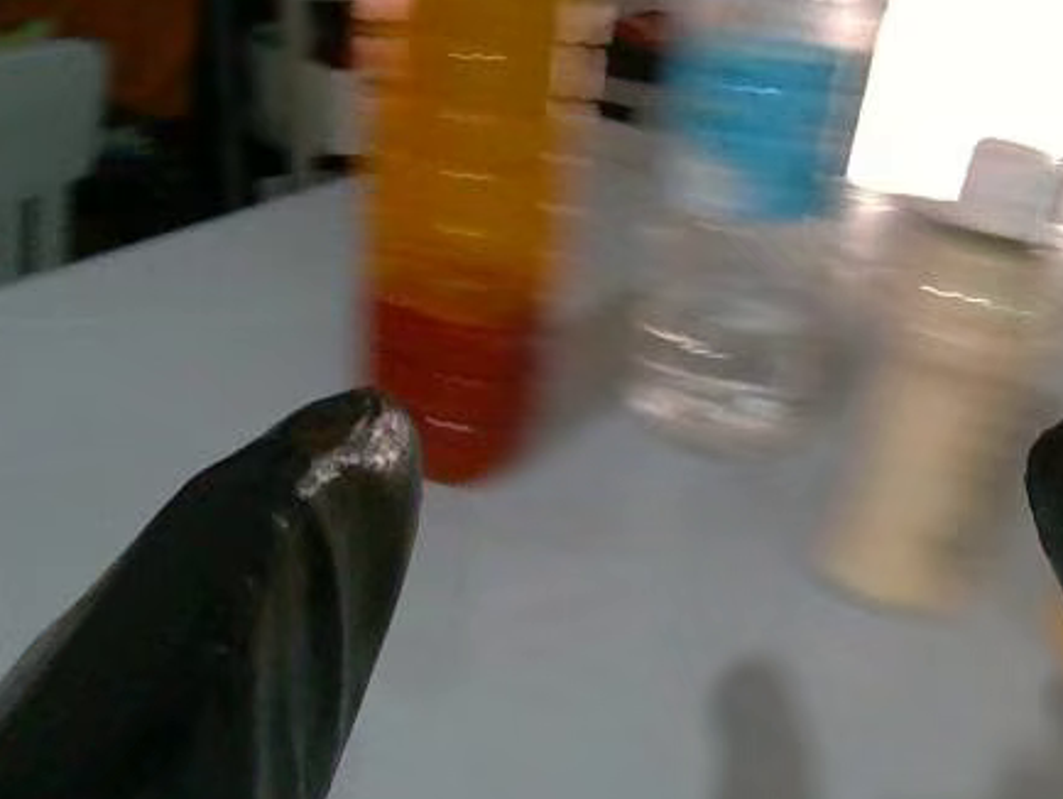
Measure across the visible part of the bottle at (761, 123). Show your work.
Real span ≈ 5.8 cm
Opposite edges: (666, 110), (848, 136)
Apparent span = √((848 - 666)² + (136 - 110)²) = 184 px
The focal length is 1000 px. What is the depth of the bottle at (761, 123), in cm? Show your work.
Distance = focal length · real span / apparent span = 1000 · 5.8 / 184 = 31.5 cm
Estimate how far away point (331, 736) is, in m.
0.076
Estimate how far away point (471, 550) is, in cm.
28.7
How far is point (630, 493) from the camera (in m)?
0.324
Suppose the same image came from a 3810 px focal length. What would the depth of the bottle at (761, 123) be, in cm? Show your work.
Distance = focal length · real span / apparent span = 3810 · 5.8 / 184 = 120.1 cm
